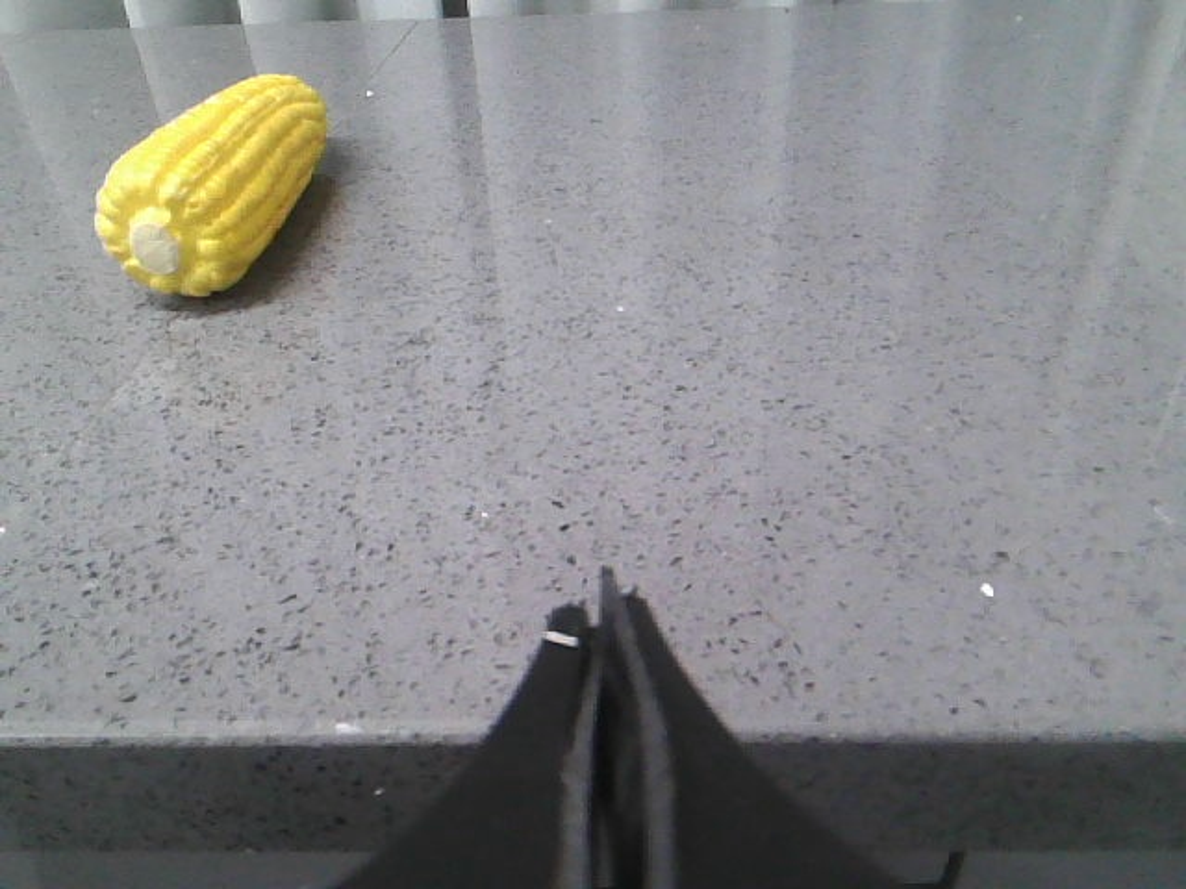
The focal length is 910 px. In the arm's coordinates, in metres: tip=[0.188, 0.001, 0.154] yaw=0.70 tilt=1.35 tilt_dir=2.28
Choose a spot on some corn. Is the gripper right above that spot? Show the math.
Corn: pixel (191, 204)
Where the gripper would land: (631, 887)
Offset right in the image ≈ -0.128 m
Offset up in the image ≈ 0.198 m
Image right, in the arm's axes = (cos(yaw), sin(yaw)) = (cos(0.70), sin(0.70)) = (0.765, 0.644)
Image up, in the arm's axes = (-sin(yaw), cos(yaw)) = (-0.644, 0.765)
Move = offset right * image right + offset up * image up = -0.128 * (0.765, 0.644) + 0.198 * (-0.644, 0.765) = (-0.225, 0.069) m
Goal = tip + move = (0.188, 0.001) + (-0.225, 0.069) = (-0.037, 0.070) m
Distance to move = sqrt((-0.225)^2 + 0.069^2) = 0.235 m
Lined up (within 0.02 m)? 0.235 >= 0.02, so no
